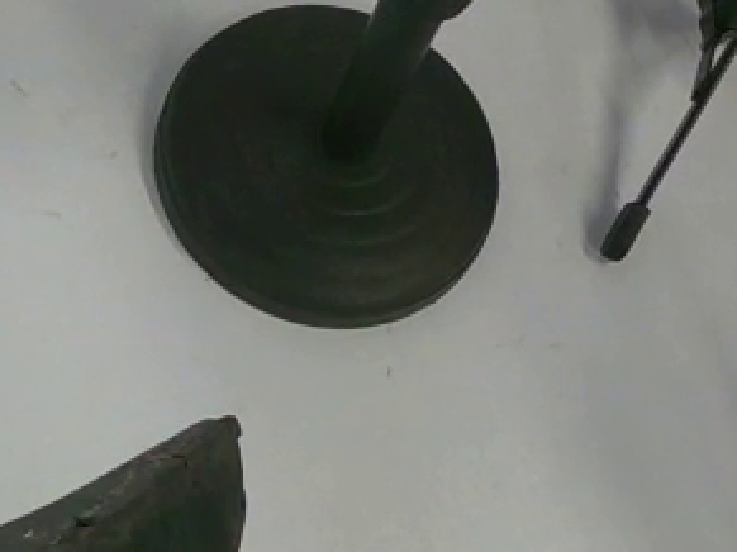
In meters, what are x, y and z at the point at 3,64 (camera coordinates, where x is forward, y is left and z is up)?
(0.356, 0.107, 0.064)

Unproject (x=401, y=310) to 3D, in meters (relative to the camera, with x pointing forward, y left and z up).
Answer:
(0.352, -0.012, -0.011)

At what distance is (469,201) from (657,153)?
0.086m

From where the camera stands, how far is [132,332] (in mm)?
336

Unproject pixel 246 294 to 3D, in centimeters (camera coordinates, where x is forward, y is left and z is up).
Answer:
(34.4, 3.5, -0.6)

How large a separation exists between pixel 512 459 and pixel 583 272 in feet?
0.242

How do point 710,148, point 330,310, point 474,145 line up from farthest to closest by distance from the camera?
point 710,148, point 474,145, point 330,310

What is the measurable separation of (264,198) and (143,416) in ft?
0.241

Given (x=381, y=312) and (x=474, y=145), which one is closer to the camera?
(x=381, y=312)

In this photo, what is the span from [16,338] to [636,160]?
21.9 cm

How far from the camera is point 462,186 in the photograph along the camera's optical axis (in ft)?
1.201

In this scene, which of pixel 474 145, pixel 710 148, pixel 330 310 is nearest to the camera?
pixel 330 310

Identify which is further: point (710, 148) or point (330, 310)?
point (710, 148)

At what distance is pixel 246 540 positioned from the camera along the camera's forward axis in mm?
322

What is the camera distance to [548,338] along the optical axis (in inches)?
14.43

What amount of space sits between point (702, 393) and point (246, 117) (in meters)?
0.180

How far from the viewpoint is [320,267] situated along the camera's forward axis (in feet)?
1.129

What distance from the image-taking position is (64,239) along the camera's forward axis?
34.1cm

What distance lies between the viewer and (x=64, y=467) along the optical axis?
1.046ft

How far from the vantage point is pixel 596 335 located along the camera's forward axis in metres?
0.371

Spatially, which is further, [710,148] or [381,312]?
[710,148]

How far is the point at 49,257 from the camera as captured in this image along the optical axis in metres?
0.338

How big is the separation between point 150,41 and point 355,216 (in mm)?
88
